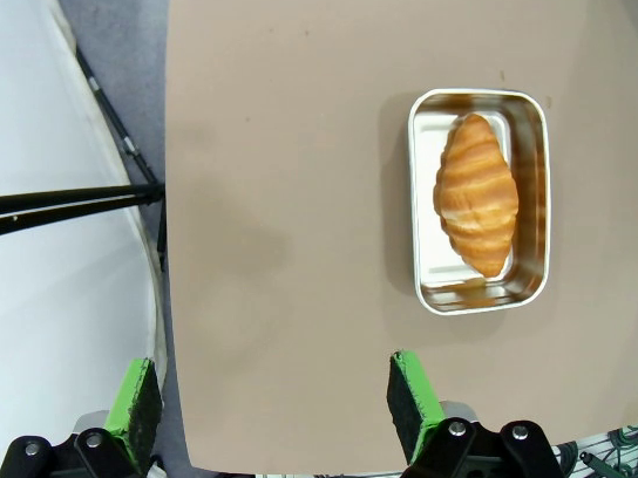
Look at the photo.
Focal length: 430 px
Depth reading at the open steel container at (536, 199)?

~14.0 in.

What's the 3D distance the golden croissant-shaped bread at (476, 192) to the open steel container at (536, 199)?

~2.7 in.

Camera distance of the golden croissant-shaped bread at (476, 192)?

~13.3 in.

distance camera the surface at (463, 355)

~16.1 in.

